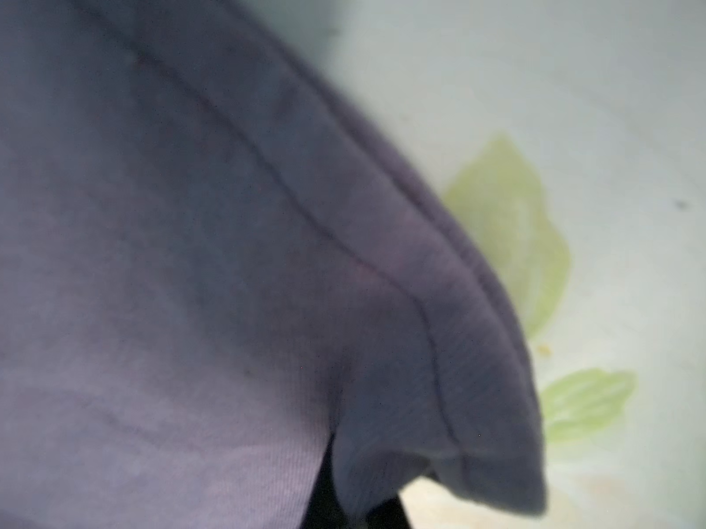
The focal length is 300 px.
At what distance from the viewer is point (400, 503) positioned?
6.5cm

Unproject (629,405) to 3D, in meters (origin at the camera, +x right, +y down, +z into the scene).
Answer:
(0.072, 0.035, 0.078)

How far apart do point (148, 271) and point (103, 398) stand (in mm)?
46

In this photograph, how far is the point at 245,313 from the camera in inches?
2.88

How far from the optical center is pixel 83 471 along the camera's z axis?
10.0 cm

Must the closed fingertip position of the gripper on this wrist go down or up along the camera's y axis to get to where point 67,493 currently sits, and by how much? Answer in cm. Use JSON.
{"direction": "down", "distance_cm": 2.6}

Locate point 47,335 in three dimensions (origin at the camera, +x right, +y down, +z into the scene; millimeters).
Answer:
(-85, 19, 80)

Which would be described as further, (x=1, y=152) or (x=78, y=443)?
(x=78, y=443)

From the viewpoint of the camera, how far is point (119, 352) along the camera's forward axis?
0.081 metres

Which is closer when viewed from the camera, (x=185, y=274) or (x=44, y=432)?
(x=185, y=274)

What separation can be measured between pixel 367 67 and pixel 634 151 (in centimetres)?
5.0

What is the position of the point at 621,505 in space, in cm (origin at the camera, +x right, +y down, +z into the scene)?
(8.6, 7.2, 9.5)

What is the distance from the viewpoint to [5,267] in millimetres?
74

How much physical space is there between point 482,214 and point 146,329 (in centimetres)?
8.7

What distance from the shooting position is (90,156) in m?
0.064

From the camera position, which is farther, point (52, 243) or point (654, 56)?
point (52, 243)

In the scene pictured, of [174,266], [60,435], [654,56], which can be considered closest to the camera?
[654,56]

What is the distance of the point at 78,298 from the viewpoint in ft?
0.249

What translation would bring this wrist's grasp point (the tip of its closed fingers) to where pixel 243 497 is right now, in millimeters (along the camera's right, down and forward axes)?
(-35, 23, 7)

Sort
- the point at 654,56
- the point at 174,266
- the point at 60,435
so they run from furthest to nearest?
the point at 60,435 → the point at 174,266 → the point at 654,56

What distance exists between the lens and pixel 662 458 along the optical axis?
0.276ft

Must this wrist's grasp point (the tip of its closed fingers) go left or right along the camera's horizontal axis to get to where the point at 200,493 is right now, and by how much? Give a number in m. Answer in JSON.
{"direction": "left", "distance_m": 0.051}

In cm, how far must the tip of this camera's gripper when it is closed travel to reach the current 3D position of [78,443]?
8.8

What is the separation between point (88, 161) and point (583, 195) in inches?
4.05

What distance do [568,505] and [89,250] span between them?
6.24 inches

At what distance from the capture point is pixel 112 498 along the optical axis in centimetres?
10.5

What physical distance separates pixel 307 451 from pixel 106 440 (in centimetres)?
6.7
